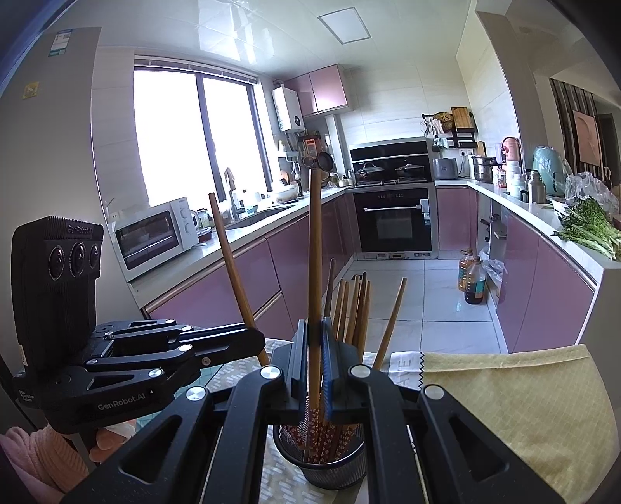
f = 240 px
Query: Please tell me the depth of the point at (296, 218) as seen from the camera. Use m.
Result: Close to 1.515 m.
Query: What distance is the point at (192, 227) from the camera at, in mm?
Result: Estimated at 1018 mm.
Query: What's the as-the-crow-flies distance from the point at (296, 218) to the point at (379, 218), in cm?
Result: That's roughly 111.3 cm.
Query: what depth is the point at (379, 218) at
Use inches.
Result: The camera is 90.4 in from the point at (379, 218).
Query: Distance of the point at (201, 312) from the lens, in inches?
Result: Maybe 32.7 in.
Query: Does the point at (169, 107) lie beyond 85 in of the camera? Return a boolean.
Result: false
